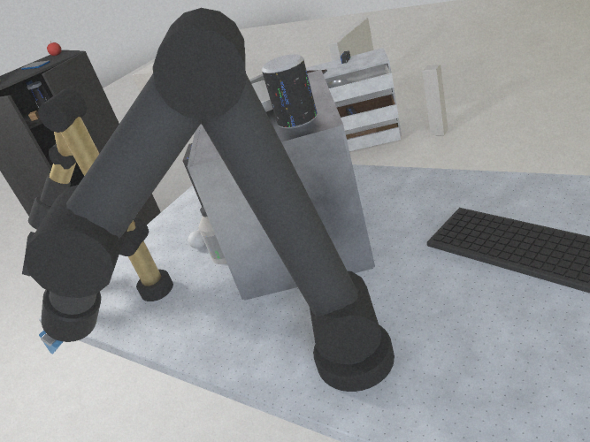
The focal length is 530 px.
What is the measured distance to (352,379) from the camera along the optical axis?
80.6 cm

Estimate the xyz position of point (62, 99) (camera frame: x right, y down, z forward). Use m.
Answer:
(-0.409, -0.214, 0.916)

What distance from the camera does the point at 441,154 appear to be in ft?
9.234

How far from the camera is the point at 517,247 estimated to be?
979 millimetres

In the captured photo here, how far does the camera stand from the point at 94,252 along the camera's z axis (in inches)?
23.08

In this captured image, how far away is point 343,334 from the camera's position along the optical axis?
768 mm

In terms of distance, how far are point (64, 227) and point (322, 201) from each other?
1.629 feet

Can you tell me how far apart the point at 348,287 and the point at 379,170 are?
0.660 meters

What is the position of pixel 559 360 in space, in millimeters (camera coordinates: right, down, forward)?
(385, 203, 783)

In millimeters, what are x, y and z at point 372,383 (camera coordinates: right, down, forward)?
(119, 249, 816)

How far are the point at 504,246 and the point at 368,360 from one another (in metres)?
0.360

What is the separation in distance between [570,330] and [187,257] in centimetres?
81.1

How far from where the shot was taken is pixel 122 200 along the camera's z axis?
595mm

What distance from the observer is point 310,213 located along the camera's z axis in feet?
2.278

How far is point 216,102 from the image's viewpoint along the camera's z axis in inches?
22.35

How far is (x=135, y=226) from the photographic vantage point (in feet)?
3.548

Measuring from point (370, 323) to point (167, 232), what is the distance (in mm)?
772

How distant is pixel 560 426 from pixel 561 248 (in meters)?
0.349
